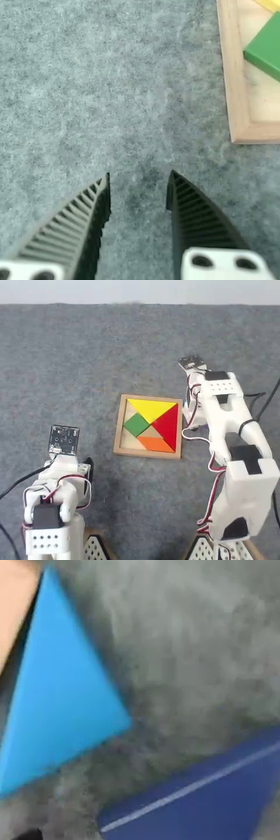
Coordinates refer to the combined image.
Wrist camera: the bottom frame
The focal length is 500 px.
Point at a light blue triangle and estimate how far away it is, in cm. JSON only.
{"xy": [56, 694], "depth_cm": 10.1}
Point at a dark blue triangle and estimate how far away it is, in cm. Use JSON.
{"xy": [201, 827], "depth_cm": 11.6}
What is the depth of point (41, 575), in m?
0.094
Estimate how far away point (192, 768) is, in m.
0.116
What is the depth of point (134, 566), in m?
0.099
